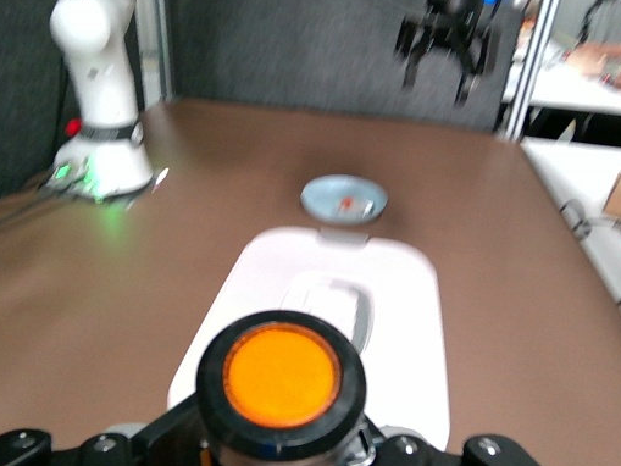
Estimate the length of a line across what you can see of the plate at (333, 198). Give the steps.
Physical size ≈ 19.0 cm
Edges: (300, 199), (387, 199)
Size in the image = 387 - 300 = 87 px
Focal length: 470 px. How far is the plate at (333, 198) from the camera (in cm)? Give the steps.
Distance = focal length · physical size / size in the image = 470 · 19.0 / 87 = 102.6 cm
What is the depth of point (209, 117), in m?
1.497
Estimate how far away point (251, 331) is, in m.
0.113
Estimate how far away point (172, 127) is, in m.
1.398
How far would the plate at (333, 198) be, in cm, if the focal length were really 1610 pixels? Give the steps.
Distance = focal length · physical size / size in the image = 1610 · 19.0 / 87 = 351.6 cm
